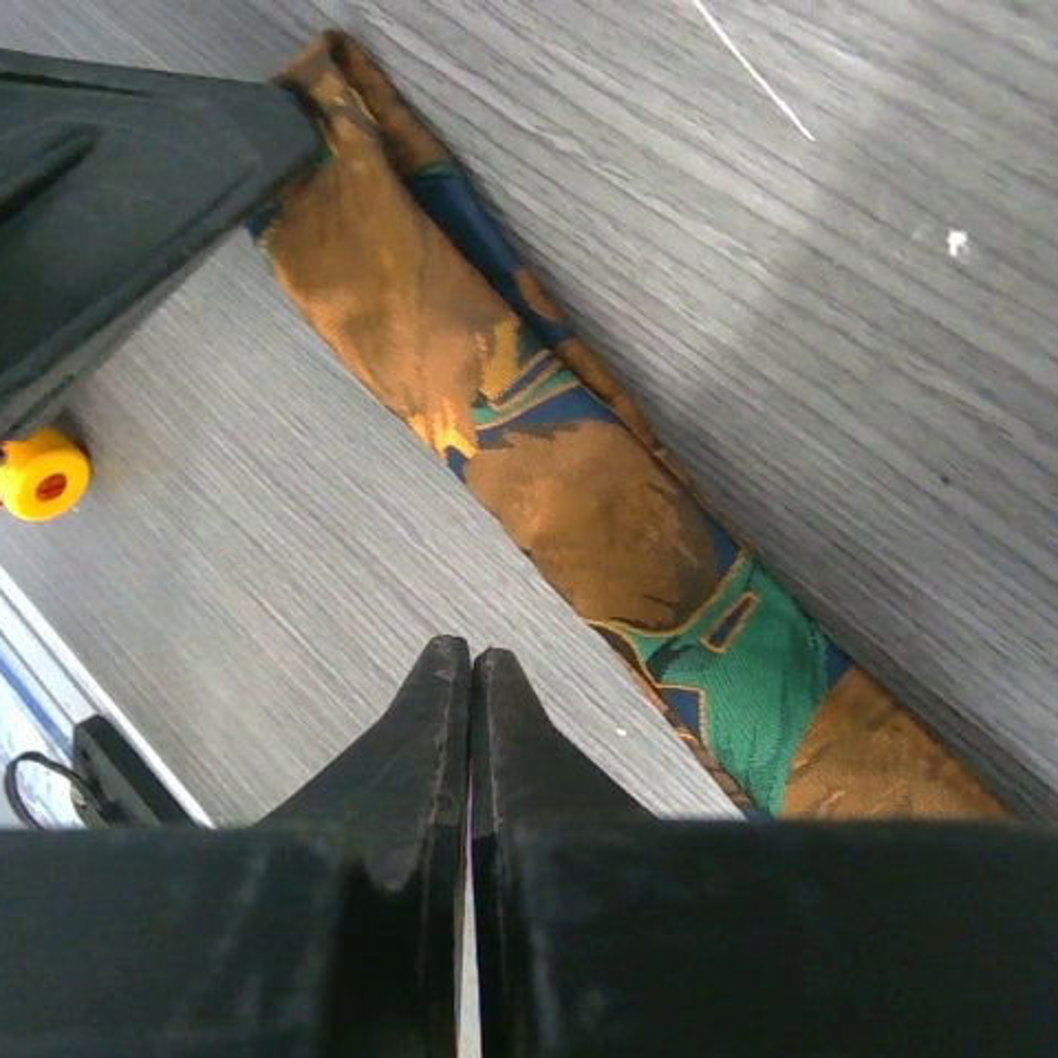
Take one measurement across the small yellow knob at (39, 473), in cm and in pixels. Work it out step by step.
Actual span ≈ 2.8 cm
Edge pixels: (5, 508), (72, 441)
Span in pixels = √((72 − 5)² + (508 − 441)²) = 95 px
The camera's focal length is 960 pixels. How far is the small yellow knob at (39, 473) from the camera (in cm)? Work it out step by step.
Distance from the camera = focal length × actual span ÷ span in pixels = 960 × 2.8 ÷ 95 = 28.3 cm
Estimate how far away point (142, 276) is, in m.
0.150
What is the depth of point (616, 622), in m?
0.163
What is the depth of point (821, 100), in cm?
12.1
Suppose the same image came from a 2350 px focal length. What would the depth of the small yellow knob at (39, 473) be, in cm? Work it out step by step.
Distance from the camera = focal length × actual span ÷ span in pixels = 2350 × 2.8 ÷ 95 = 69.3 cm
